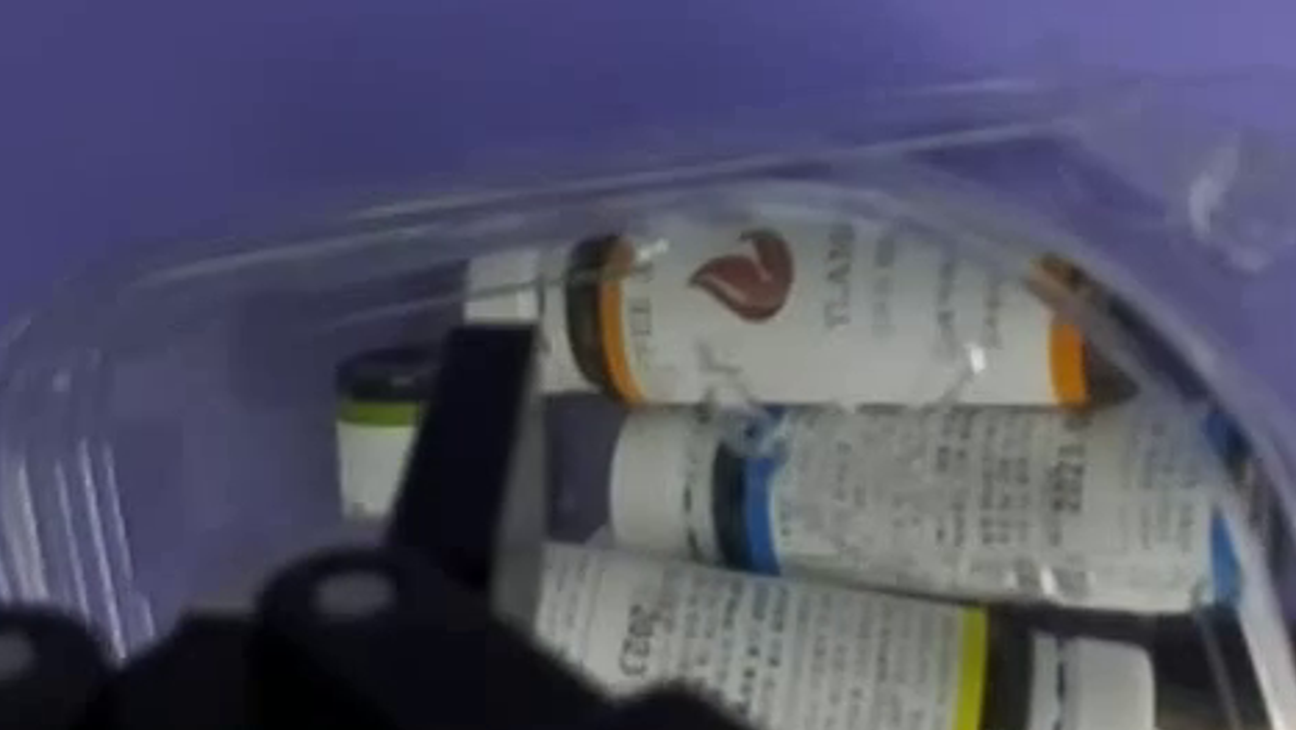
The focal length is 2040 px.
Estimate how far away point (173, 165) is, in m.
0.29
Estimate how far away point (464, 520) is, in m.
0.13
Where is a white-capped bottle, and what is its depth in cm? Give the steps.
Pixel: (700, 312)
Edge pixels: (467, 307), (1066, 311)
Apparent span = sqrt((1066 - 467)^2 + (311 - 307)^2) = 599 px
True span ≈ 7.3 cm
Distance from the camera = focal length * true span / apparent span = 2040 * 7.3 / 599 = 24.9 cm
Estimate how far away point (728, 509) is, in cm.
24.3
